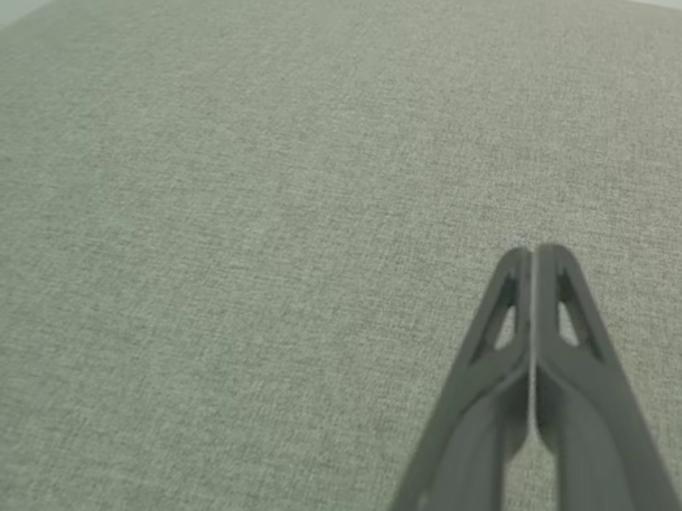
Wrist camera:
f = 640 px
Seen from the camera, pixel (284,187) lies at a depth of 26 cm.
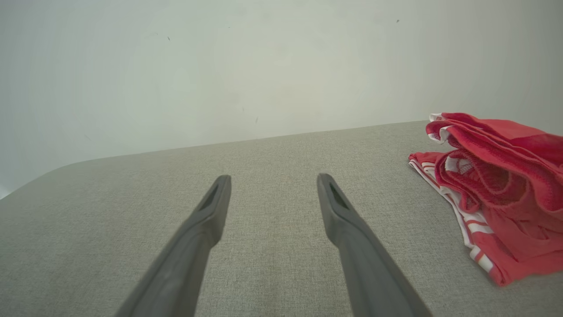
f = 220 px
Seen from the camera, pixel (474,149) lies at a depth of 19 cm.
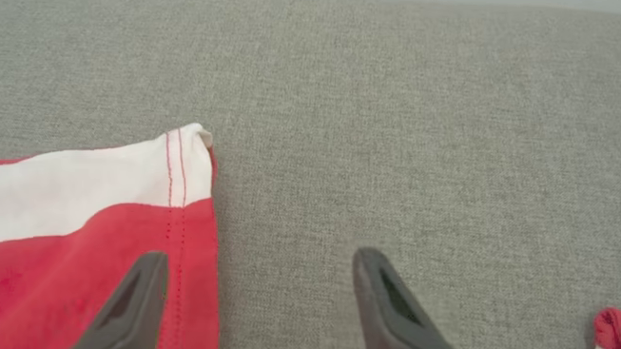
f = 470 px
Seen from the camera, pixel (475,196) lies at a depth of 21 cm.
